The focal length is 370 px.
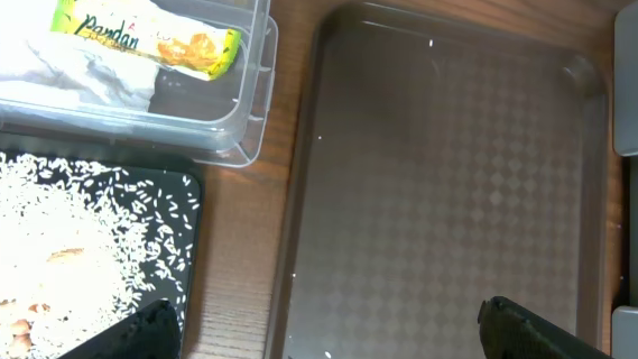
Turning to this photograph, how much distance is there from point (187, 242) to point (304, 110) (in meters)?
0.149

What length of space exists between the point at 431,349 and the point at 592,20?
0.383 m

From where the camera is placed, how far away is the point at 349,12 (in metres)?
0.340

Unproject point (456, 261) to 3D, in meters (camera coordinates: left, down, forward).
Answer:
(-0.126, 0.075, 0.327)

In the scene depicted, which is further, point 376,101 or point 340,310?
point 376,101

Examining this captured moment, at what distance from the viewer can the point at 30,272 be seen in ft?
0.913

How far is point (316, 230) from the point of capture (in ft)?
1.029

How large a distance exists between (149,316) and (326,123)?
0.261 m

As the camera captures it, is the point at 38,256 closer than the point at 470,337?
Yes

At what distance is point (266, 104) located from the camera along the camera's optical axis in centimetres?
32.2

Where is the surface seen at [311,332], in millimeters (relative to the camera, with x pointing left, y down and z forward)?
(6, 128, 300)

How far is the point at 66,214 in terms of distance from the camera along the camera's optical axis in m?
0.288

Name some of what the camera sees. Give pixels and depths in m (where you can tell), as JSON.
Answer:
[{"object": "clear tub", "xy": [251, 88]}, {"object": "yellow-green wrapper", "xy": [145, 31], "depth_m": 0.298}, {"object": "black tray", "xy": [184, 211], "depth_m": 0.301}]

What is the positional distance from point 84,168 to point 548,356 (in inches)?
12.90

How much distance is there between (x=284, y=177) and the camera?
0.318 metres

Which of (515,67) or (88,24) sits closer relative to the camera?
(88,24)

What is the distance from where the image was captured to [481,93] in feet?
1.160

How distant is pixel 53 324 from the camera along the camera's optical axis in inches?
10.82
